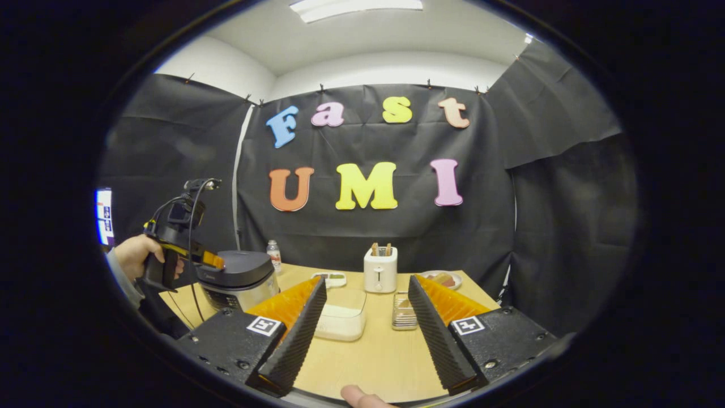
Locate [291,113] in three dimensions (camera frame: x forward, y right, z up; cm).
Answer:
(109.7, -52.5, 78.4)

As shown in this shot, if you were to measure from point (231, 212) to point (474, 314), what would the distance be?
54.05 inches

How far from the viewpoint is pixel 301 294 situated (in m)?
0.111

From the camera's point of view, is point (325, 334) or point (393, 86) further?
point (393, 86)

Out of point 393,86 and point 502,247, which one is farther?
point 393,86

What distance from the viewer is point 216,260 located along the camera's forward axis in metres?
0.238

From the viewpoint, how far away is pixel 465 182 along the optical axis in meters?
0.921

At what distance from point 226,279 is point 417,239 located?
2.922 feet

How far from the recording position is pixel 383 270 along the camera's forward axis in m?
0.612

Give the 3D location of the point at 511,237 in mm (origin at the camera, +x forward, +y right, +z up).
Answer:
(832, 903, -207)

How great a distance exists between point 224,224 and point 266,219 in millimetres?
330

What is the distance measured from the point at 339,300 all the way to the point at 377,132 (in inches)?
39.99

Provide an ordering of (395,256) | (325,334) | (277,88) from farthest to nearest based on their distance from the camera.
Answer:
(277,88) > (395,256) > (325,334)

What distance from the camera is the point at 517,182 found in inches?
31.01

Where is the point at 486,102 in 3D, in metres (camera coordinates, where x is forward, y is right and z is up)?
(0.900, 0.913, 0.888)

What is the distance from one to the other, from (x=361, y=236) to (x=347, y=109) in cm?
94.5

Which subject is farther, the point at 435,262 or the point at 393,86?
the point at 393,86

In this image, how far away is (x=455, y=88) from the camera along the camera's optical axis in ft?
3.158

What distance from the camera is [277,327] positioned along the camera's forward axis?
0.062m

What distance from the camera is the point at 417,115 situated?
1.003m

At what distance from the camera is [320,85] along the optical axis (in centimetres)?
105.8

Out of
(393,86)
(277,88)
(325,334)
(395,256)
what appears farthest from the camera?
(277,88)

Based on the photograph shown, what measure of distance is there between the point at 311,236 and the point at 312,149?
24.01 inches
